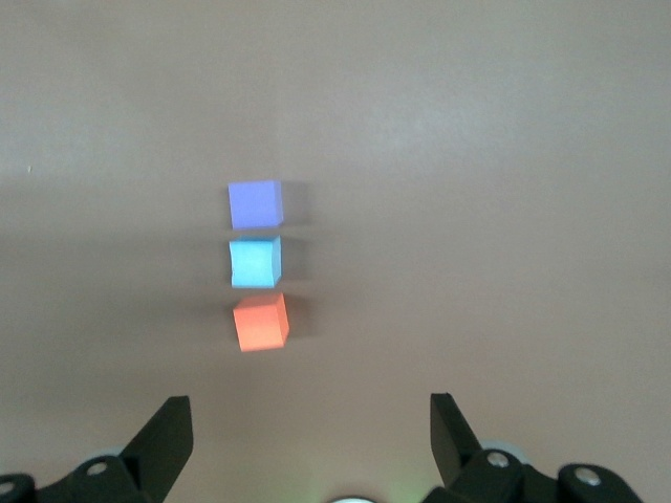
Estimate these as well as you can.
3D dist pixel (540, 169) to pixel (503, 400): 36.6 cm
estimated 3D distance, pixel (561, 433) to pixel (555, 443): 2.1 cm
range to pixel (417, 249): 60.2 cm
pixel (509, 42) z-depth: 53.6 cm
